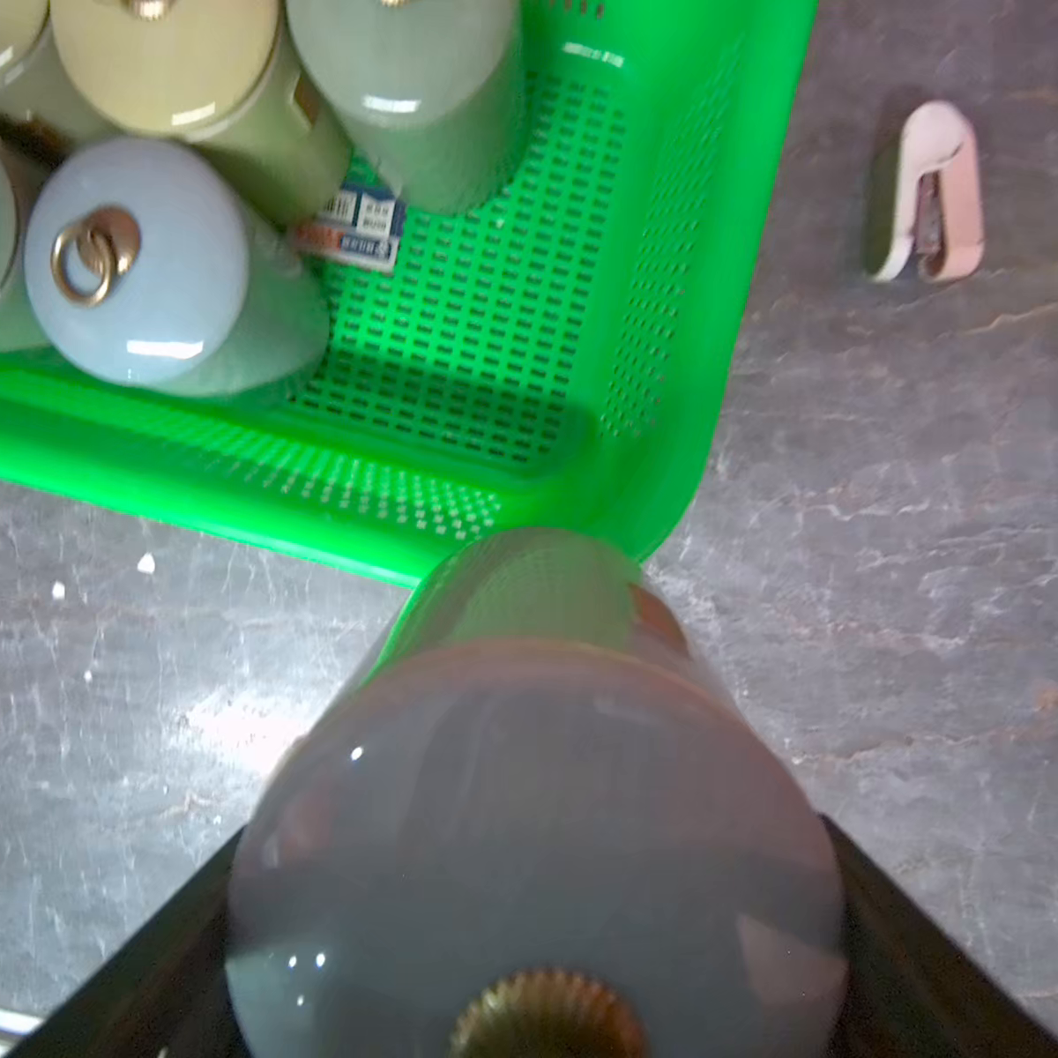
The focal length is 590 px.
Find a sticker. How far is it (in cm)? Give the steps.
Position in the image: (359, 226)
Edges: (318, 216), (401, 238)
Apparent size = √((401 - 318)² + (238 - 216)²) = 86 px
Real size ≈ 4.2 cm
Distance from the camera = focal length · real size / apparent size = 590 · 4.2 / 86 = 28.8 cm
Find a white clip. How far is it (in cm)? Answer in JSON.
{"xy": [927, 192], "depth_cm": 26.3}
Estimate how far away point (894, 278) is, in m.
0.285
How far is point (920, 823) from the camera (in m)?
0.296
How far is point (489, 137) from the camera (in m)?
0.237
